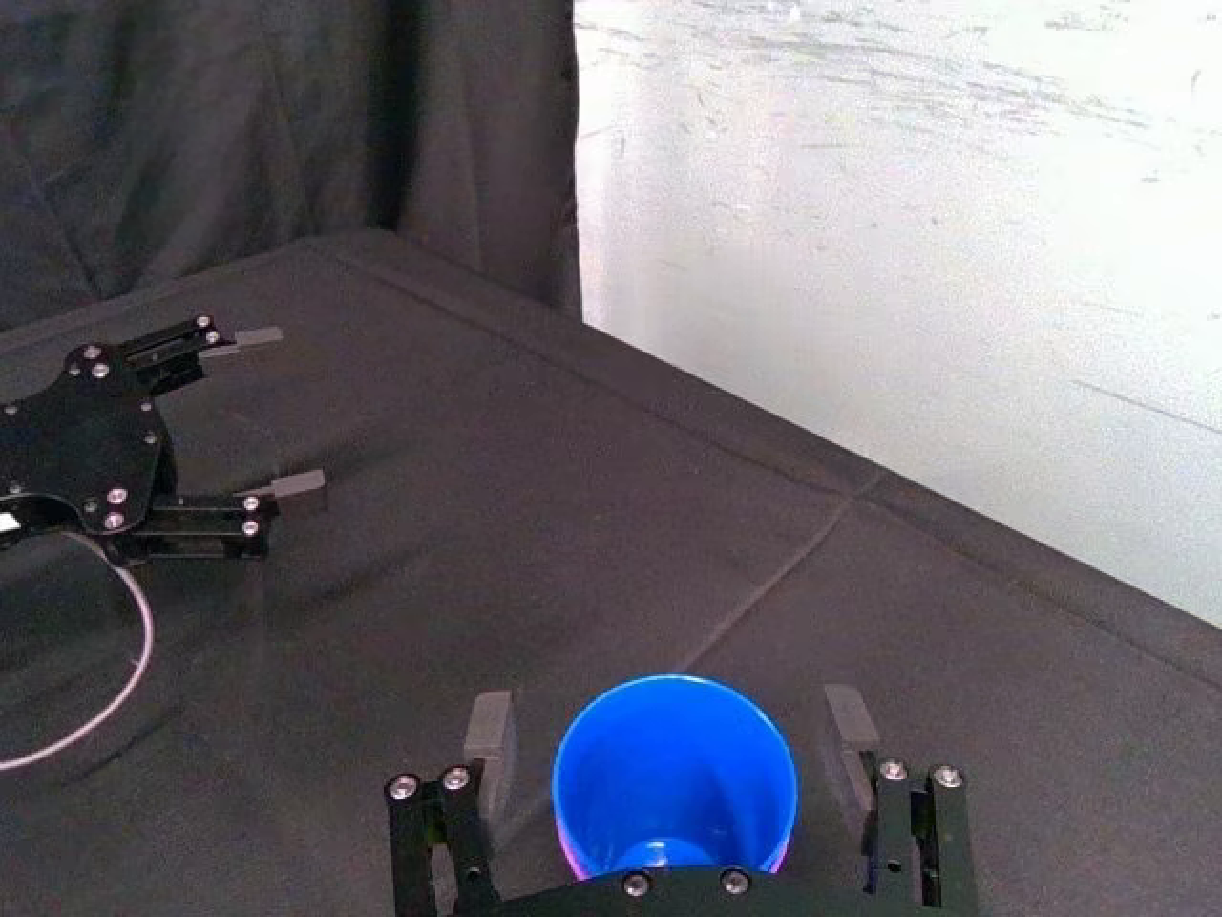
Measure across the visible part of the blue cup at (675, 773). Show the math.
Real size ≈ 6.6 cm
Edges: (551, 779), (796, 769)
Size in the image = √((796 − 551)² + (779 − 769)²) = 245 px
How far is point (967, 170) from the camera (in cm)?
58.8
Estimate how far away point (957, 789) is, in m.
0.15
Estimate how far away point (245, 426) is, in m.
0.49
